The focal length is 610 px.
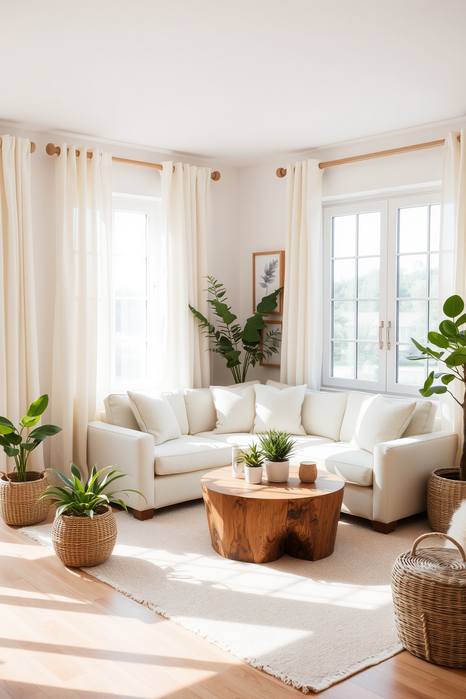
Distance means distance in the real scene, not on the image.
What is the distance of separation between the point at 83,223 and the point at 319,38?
239 cm

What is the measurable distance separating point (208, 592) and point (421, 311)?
9.09 feet

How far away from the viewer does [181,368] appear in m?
5.34

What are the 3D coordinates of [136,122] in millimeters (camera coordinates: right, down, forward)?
(-699, -1645, 4449)

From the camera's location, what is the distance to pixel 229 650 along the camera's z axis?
2.49 meters

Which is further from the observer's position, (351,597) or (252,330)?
(252,330)

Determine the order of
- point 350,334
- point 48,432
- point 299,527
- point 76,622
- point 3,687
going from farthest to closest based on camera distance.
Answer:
point 350,334
point 48,432
point 299,527
point 76,622
point 3,687

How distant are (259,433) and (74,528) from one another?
193 cm

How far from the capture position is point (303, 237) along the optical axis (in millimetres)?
5234

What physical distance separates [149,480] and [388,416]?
1.67 m

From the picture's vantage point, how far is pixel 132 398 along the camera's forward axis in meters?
4.56

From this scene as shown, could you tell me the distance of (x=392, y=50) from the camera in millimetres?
3158

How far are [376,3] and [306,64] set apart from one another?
2.37ft

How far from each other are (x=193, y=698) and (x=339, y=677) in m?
0.55

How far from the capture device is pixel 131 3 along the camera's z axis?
2.65 metres

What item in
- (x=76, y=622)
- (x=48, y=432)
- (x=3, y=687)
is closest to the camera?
(x=3, y=687)

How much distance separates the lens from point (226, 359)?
234 inches

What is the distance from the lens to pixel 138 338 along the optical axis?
5.36 m

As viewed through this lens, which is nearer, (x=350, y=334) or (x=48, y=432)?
(x=48, y=432)

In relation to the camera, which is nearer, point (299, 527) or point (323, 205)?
point (299, 527)

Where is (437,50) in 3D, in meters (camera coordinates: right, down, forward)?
(1.05, -1.53, 3.15)

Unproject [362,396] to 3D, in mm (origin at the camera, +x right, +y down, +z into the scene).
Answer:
(985, 358, 4656)

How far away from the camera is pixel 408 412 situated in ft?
13.6
